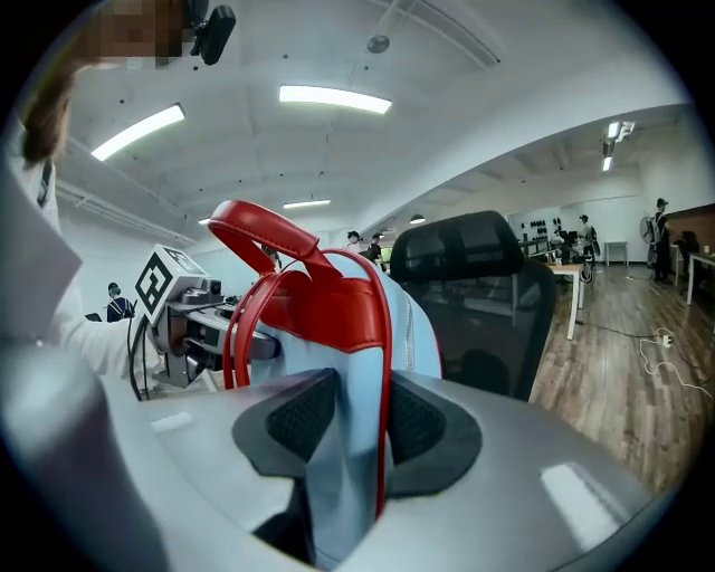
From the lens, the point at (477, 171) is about 73.4 in away.
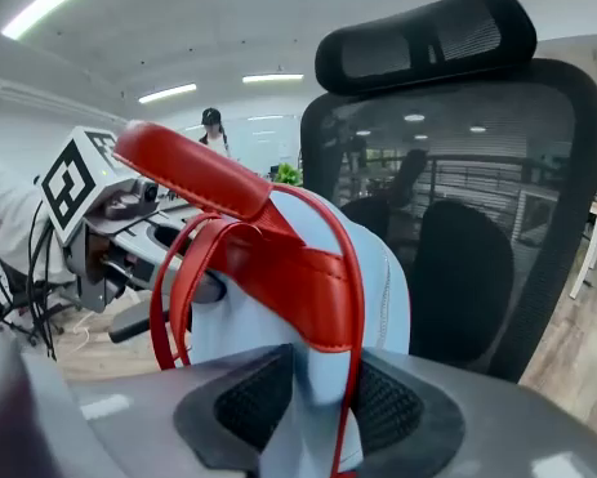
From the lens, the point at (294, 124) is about 179.0 in away.
